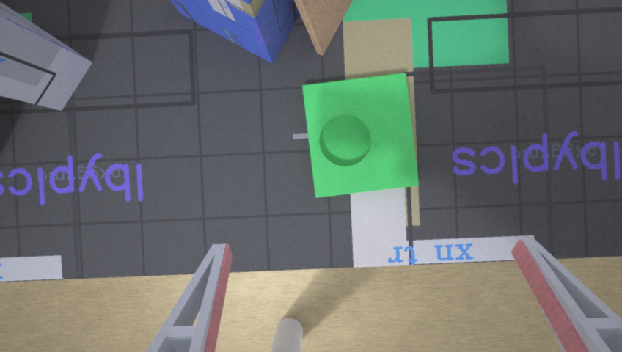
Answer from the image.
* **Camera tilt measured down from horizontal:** 89 degrees
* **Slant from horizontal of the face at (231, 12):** 90 degrees
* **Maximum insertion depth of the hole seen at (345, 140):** 0.7 centimetres
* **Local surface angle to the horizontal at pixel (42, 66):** 90 degrees
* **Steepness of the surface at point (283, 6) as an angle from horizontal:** 90 degrees
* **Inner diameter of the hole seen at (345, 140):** 3.2 centimetres
